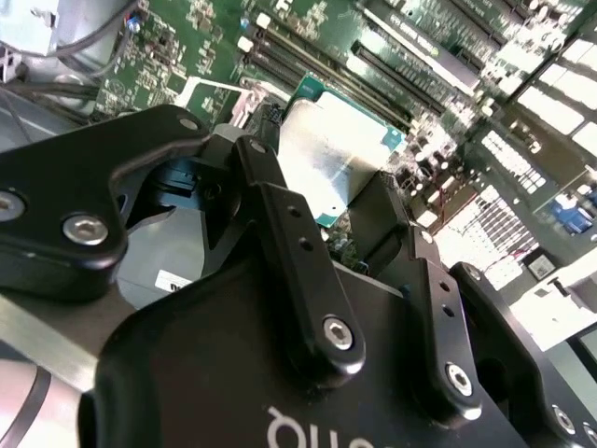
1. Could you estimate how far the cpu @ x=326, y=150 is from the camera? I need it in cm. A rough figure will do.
15
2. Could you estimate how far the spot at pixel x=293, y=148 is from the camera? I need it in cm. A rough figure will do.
15
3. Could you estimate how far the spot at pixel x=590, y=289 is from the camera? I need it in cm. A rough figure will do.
45
